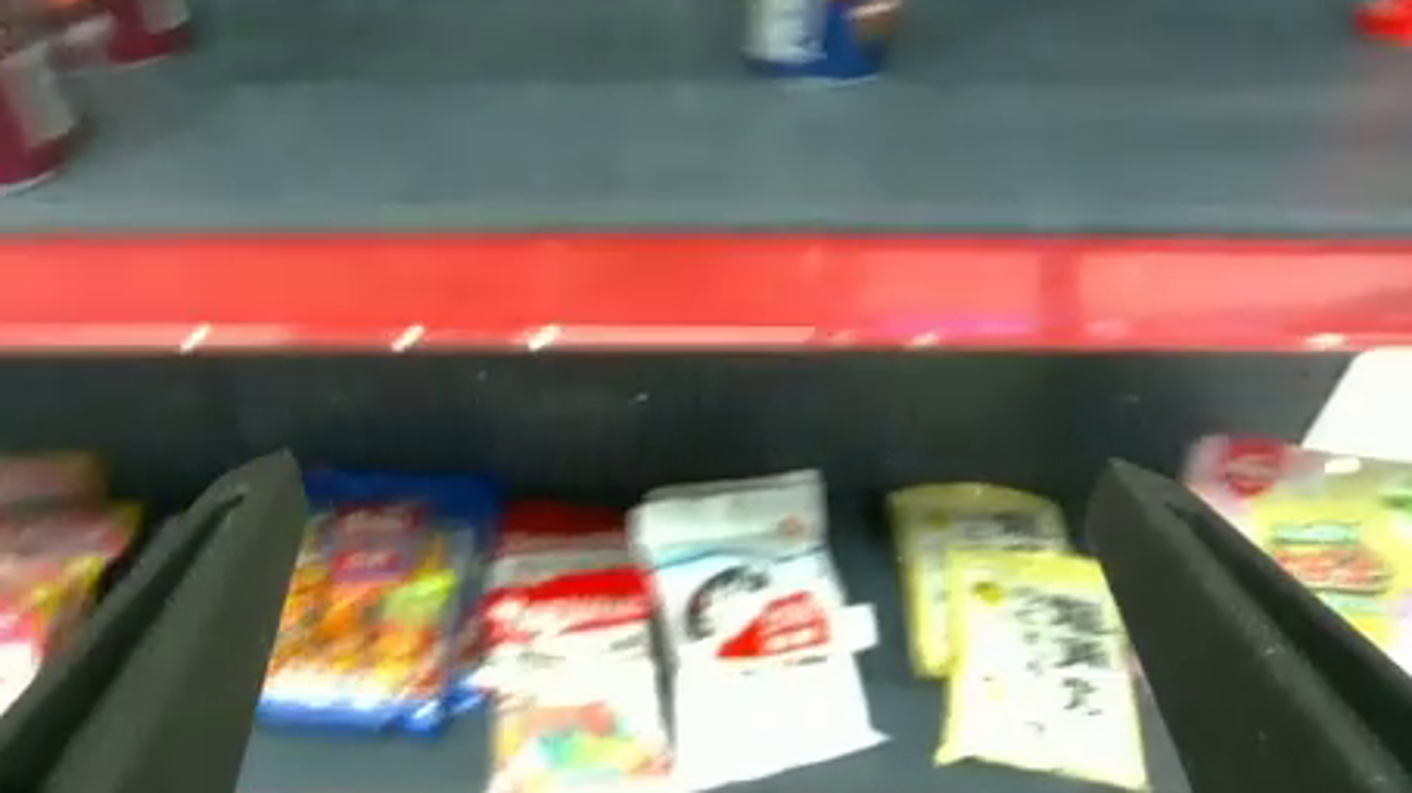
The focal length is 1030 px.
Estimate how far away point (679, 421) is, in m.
0.82
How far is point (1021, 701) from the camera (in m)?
0.70
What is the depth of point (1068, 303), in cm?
38.3
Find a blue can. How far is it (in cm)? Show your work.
Pixel: (825, 4)
Endpoints: (747, 20), (897, 20)
Size in the image = 897 - 747 = 150 px
Real size: about 6.9 cm
Depth = focal length * real size / size in the image = 1030 * 6.9 / 150 = 47.4 cm
